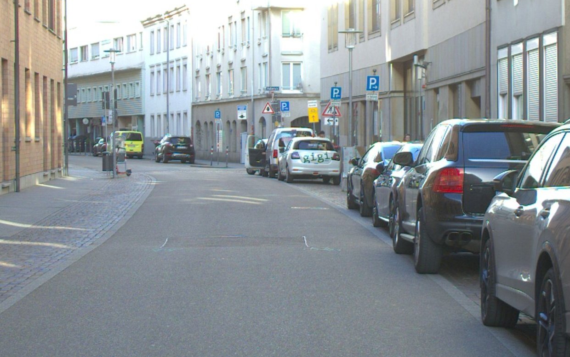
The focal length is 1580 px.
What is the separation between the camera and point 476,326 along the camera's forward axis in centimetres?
1243

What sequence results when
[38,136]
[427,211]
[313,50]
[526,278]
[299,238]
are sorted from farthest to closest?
[313,50], [38,136], [299,238], [427,211], [526,278]

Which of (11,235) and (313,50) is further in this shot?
(313,50)

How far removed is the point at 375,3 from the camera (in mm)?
58489

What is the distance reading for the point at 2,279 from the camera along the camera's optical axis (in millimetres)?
16250

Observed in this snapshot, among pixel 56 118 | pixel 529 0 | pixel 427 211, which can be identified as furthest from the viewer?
pixel 56 118

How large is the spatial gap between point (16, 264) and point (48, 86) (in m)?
30.4

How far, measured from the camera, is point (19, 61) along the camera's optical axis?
41255 millimetres

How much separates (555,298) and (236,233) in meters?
12.9

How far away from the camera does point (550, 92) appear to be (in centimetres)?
2870

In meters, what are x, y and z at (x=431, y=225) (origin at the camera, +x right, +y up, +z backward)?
(1.59, -0.51, -17.20)

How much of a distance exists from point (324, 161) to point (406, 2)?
6.11 metres

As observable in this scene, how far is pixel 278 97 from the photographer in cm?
6823

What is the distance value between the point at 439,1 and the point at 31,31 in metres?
11.5

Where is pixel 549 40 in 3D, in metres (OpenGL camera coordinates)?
(4.74, 2.45, -28.48)

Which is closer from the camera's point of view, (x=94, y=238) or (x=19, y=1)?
(x=94, y=238)

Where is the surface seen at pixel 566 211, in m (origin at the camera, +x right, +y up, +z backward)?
(1.71, -0.20, -9.65)

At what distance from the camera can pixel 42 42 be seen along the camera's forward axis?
46.8 meters

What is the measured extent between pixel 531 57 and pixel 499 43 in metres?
3.67

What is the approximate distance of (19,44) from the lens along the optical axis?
40.1m

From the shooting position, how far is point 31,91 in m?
42.0

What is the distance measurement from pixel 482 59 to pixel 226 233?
15394 mm
